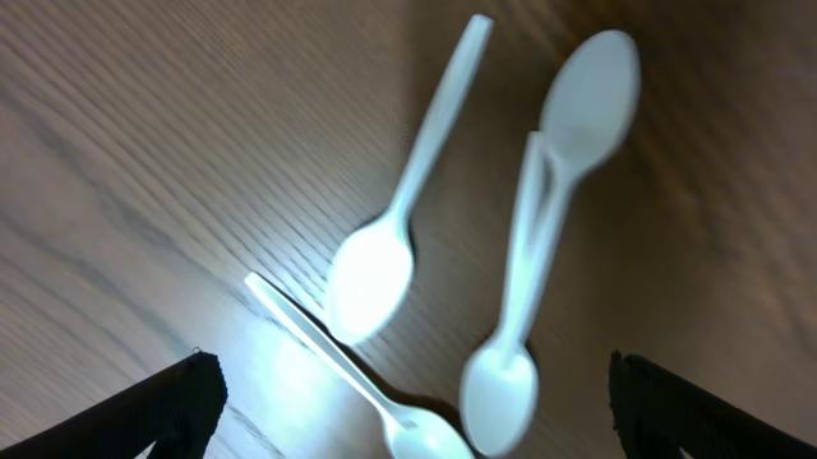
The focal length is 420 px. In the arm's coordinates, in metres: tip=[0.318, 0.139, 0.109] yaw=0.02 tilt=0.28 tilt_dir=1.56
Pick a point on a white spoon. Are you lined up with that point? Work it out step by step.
White spoon: at (591, 101)
Going straight down, the gripper lands at: (407, 257)
Error right in the picture ≈ 0.085 m
Error up in the picture ≈ 0.076 m
Picture right, in the arm's axes = (cos(yaw), sin(yaw)) = (cos(0.02), sin(0.02)) = (1.000, 0.020)
Picture up, in the arm's axes = (-sin(yaw), cos(yaw)) = (-0.020, 1.000)
Move = error right × picture right + error up × picture up = 0.085 × (1.000, 0.020) + 0.076 × (-0.020, 1.000) = (0.083, 0.078) m
Target = tip + move = (0.318, 0.139) + (0.083, 0.078) = (0.401, 0.217) m
Length of the move = √(0.083² + 0.078²) = 0.114 m
Lined up (within 0.02 m)? 0.114 ≥ 0.02, so no
